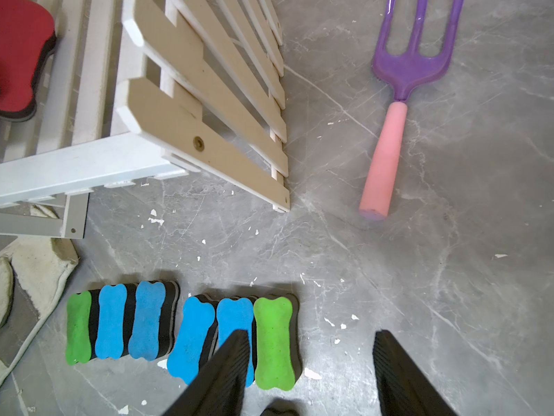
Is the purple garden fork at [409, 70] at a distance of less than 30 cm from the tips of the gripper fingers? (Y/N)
Y
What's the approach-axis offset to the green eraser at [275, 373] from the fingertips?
2.3 in.
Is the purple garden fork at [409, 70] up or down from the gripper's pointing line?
Move the gripper up.
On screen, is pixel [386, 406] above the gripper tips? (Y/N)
N.
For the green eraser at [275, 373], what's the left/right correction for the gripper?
Should be 1.1 in to the left.
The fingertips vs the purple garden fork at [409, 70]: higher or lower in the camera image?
The fingertips are lower in the camera image.
